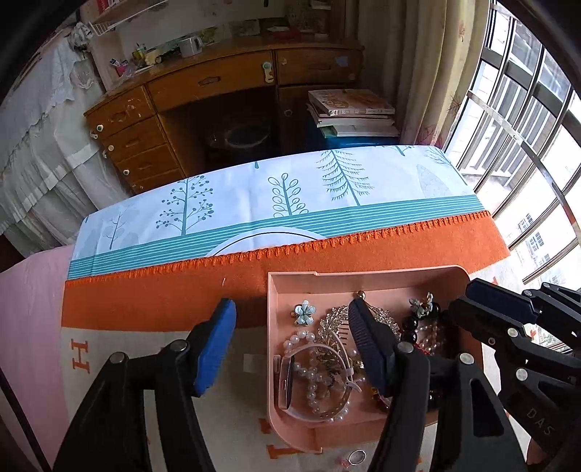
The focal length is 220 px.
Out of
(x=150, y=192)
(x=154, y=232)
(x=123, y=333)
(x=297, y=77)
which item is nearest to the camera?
(x=123, y=333)

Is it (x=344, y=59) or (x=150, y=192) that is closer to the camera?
(x=150, y=192)

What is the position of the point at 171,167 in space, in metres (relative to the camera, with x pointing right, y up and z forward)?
(-0.564, 0.379, 0.915)

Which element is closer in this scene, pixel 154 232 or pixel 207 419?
pixel 207 419

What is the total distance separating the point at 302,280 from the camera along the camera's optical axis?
0.170m

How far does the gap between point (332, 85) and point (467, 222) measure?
2.522 ft

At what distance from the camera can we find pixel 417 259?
209mm

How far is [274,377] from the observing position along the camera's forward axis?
140 millimetres

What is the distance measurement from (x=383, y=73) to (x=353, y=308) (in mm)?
866

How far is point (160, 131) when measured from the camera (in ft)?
2.440

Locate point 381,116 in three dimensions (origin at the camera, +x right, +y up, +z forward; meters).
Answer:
(0.291, 0.411, 0.576)

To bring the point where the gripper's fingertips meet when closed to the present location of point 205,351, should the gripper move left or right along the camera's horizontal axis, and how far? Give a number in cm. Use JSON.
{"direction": "left", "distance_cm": 3.2}

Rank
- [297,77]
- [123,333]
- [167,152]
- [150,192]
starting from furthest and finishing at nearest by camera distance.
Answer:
1. [167,152]
2. [297,77]
3. [150,192]
4. [123,333]

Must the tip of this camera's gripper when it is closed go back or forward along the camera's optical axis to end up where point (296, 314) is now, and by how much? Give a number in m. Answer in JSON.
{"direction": "forward", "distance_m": 0.048}

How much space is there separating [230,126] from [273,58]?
0.565 m

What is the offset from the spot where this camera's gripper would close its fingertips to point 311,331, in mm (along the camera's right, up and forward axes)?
(19, -38, 50)

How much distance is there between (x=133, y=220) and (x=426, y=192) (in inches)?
16.08

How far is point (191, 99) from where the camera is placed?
663 mm

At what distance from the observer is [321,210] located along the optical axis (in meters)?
0.247

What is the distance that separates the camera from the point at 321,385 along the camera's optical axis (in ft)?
0.501

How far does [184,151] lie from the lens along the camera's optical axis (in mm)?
935

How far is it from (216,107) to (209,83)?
0.378 meters

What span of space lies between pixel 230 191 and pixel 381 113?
585mm

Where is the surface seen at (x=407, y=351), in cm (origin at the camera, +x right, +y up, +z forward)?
(4.3, -3.8, 6.7)

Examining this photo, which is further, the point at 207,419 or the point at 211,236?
the point at 211,236

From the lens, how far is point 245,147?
38.67 inches

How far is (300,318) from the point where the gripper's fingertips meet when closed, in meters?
0.053
